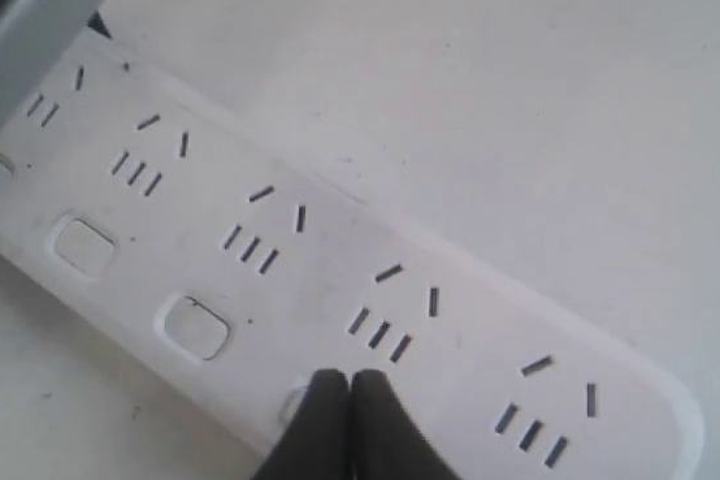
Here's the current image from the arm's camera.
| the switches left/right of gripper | left |
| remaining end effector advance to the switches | 1.9 inches |
